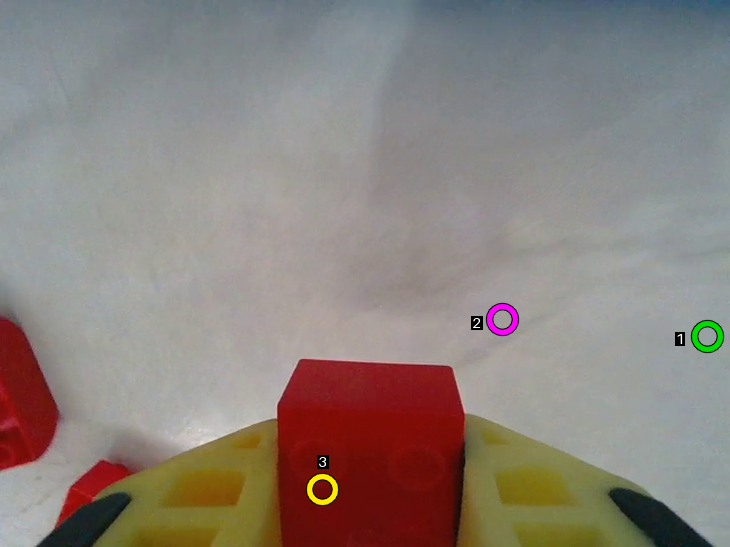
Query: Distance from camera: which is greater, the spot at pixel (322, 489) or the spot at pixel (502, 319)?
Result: The spot at pixel (502, 319).
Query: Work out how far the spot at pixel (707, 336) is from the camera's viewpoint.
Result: ~17.0 cm.
